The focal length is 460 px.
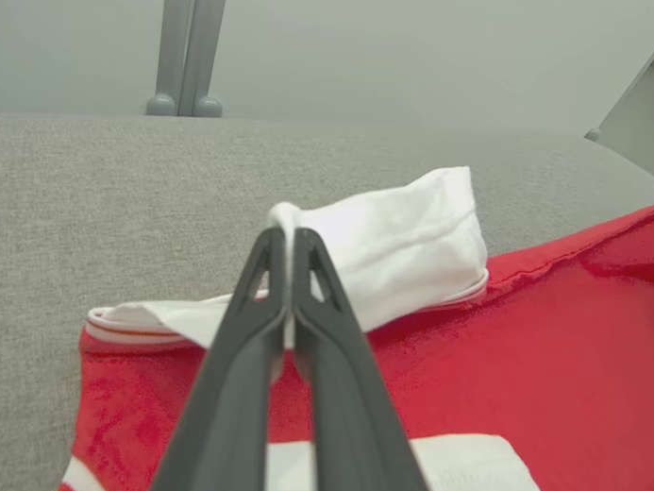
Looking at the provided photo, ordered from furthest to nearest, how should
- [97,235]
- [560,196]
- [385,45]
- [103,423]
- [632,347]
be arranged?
[385,45] > [560,196] > [632,347] > [97,235] > [103,423]

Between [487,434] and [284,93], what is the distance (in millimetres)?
584

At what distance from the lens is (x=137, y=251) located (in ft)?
0.71

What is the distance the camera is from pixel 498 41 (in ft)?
2.65

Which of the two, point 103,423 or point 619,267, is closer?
point 103,423

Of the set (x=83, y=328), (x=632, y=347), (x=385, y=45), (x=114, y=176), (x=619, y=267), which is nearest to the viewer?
(x=83, y=328)

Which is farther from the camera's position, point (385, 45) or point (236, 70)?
point (385, 45)

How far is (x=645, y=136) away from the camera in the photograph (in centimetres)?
224.8

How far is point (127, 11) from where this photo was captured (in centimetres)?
50.7

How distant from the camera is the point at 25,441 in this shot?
14.3 centimetres

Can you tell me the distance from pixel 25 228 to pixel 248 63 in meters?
0.49

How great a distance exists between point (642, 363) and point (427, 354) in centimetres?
14.3

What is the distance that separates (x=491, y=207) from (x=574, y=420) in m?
0.17

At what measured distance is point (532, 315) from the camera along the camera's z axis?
0.28 m

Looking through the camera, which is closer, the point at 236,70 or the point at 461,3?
the point at 236,70

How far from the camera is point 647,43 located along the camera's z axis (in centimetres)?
98.7

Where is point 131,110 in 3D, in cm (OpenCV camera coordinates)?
(-26.4, -18.3, 59.2)

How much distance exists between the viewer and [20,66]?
19.29 inches

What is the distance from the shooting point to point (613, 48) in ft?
3.12

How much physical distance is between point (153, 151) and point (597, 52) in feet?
3.19

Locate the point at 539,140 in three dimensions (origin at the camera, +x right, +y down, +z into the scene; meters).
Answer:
(0.239, -0.120, 0.544)

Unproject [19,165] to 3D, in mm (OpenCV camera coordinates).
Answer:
(-171, -44, 236)

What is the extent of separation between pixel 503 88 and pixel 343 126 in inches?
23.92
